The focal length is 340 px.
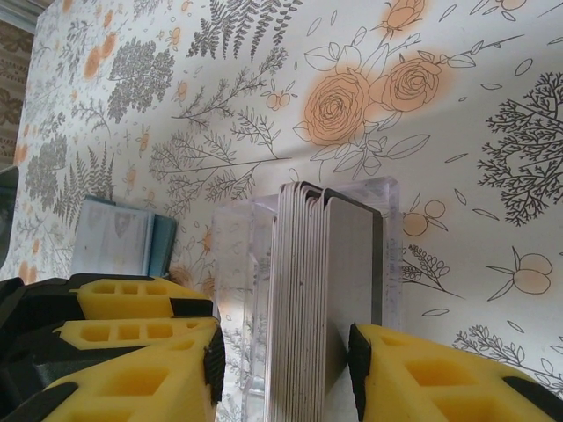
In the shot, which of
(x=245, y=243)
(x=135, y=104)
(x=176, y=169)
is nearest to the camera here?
(x=245, y=243)

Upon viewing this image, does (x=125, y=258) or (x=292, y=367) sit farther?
(x=125, y=258)

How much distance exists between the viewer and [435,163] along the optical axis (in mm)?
152

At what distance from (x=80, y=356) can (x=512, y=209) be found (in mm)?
166

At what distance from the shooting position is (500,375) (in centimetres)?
6.2

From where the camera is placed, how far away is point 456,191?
0.476 feet

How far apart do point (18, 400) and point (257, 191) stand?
0.482 feet

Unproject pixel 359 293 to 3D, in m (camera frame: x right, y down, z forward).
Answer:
(0.025, 0.028, 0.115)

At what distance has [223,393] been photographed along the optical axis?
0.698 feet

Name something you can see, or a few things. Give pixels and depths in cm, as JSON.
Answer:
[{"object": "teal card holder", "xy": [123, 236], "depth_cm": 28.7}, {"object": "credit cards", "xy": [330, 290], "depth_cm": 10.2}]

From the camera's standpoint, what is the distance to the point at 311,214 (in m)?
0.108

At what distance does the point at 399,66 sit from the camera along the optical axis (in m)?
0.168

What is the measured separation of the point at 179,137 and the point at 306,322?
0.217 meters

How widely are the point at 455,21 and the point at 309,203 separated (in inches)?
4.63

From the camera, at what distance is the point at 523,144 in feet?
0.433

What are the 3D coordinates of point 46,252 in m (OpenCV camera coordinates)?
(-0.301, 0.053, 0.430)

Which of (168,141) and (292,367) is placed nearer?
(292,367)

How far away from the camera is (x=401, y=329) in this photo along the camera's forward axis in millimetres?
151
